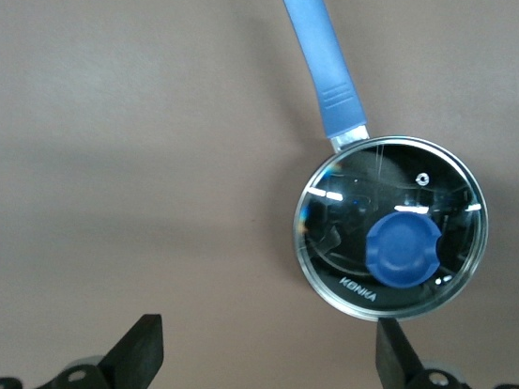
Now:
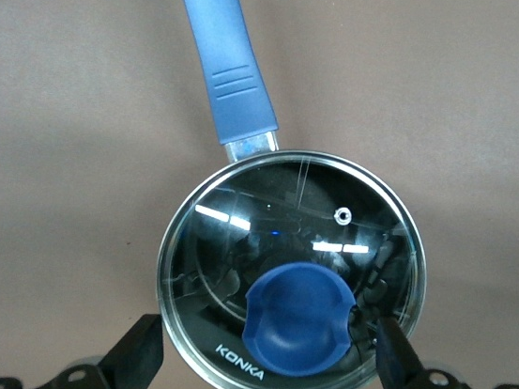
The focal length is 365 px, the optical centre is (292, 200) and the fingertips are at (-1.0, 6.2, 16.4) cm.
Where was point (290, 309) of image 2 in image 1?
[396, 243]
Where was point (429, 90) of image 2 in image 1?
[475, 75]
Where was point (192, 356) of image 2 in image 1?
[322, 290]
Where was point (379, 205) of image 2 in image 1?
[446, 169]
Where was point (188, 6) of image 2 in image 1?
[303, 48]
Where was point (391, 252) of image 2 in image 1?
[459, 204]
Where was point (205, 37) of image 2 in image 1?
[316, 67]
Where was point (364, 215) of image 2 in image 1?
[437, 177]
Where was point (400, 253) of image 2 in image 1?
[466, 205]
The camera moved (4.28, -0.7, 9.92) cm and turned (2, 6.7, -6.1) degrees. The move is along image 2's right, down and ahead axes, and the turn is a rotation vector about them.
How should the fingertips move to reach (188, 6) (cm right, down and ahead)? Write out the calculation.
Match in image 1: (303, 48)
Lens distortion: small
Corrected for the turn = (303, 48) rotated by (-2, -6.7, 6.1) degrees = (276, 62)
Disparity in x = 276 - 188 = 88 px
Pixels from centre = 276 - 292 = -16 px
Depth = (focal length · move right - pixels from centre · move ahead) / disparity = (365 · 4.28 - (-16) · 9.92) / 88 = (1562.2 - (-158.72)) / 88 = 1720.92 / 88 = 19.6 cm
Right of the camera ≈ -5.7 cm
Down from the camera ≈ -10.6 cm
From the fingertips = (right, down, depth) - fingertips = (-5.7, -10.6, 19.6) - (-1.0, 6.2, 16.4) = (-4.7, -16.8, 3.2) cm
Would the fingertips close on that exact spot? no
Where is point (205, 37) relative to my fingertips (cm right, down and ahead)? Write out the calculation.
Match in image 1: (316, 67)
Lens distortion: small
Corrected for the turn = (316, 67) rotated by (-2, -6.7, 6.1) degrees = (286, 83)
Disparity in x = 286 - 205 = 81 px
Pixels from centre = 286 - 292 = -6 px
Depth = (focal length · move right - pixels from centre · move ahead) / disparity = (365 · 4.28 - (-6) · 9.92) / 81 = (1562.2 - (-59.52)) / 81 = 1621.72 / 81 = 20.0 cm
Right of the camera = (x - centre x) · depth / focal length = (205 - 292) · 20.0 / 365 = -4.8 cm
Down from the camera = (y - centre y) · depth / focal length = (37 - 200) · 20.0 / 365 = -8.9 cm
From the fingertips = (right, down, depth) - fingertips = (-4.8, -8.9, 20.0) - (-1.0, 6.2, 16.4) = (-3.8, -15.1, 3.6) cm
Would the fingertips close on that exact spot? no
